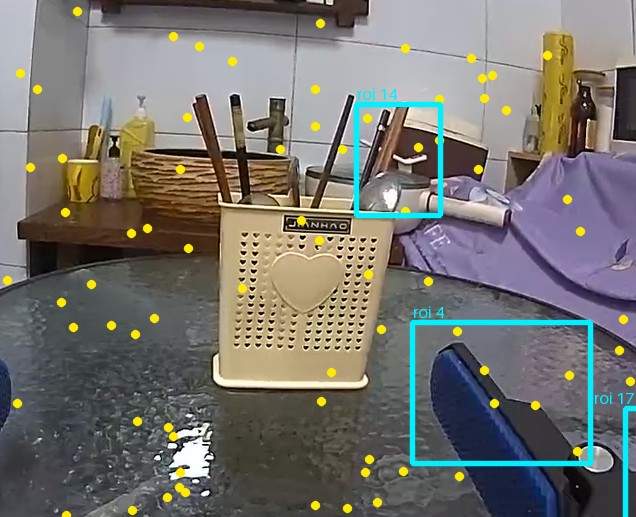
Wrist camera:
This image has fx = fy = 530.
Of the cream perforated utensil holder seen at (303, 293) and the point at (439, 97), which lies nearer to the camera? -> Closer: the cream perforated utensil holder seen at (303, 293)
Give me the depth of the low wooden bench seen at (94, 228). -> That's 97.5 centimetres.
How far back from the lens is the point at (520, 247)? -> Close to 102.7 centimetres.
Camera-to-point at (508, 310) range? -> I'd say 71.0 centimetres.
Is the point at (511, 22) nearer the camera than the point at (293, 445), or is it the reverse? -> The point at (293, 445) is the nearer one.
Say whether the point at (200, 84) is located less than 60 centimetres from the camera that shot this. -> No.
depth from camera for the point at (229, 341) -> About 42.4 centimetres from the camera.
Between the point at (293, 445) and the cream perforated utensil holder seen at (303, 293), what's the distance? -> Best guess: 12.1 centimetres.
